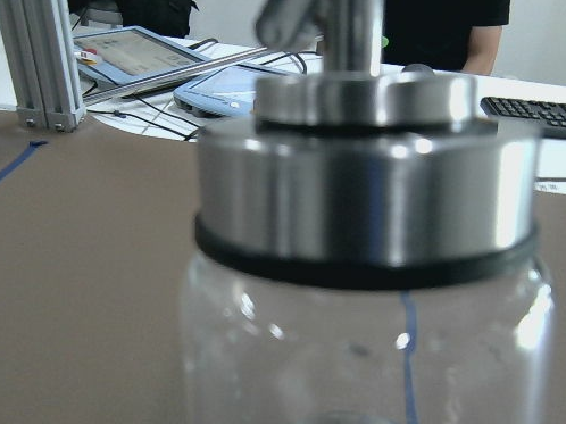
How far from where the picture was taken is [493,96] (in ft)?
3.489

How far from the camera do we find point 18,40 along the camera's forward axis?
0.541m

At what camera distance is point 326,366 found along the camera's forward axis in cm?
27.3

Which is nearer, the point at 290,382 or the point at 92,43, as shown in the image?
the point at 290,382

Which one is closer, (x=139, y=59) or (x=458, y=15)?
(x=139, y=59)

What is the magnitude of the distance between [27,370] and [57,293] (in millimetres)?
71

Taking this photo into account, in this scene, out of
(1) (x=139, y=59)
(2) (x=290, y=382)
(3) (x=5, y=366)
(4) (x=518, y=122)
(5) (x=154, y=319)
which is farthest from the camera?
(1) (x=139, y=59)

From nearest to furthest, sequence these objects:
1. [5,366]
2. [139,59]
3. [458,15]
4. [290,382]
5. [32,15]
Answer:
[290,382] → [5,366] → [32,15] → [139,59] → [458,15]

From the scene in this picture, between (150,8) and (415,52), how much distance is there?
707mm

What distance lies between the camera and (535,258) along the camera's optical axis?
460 mm

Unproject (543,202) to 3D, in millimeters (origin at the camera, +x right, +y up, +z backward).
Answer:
(278, 10, -553)

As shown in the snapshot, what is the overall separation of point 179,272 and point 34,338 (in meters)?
0.113

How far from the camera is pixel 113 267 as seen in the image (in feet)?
1.391

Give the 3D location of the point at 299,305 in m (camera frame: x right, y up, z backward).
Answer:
(0.010, -0.055, -0.308)

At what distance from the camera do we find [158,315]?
1.259 ft

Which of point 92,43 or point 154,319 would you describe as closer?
point 154,319

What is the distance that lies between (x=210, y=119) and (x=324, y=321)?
2.108 ft

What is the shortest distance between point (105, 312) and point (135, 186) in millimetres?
170

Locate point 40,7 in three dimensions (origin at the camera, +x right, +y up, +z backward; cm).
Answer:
(-23.5, 19.8, -52.4)

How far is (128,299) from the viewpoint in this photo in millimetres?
395

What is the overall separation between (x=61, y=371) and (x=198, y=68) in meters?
0.718

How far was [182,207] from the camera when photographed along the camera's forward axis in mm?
500

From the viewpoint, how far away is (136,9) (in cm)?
140.4
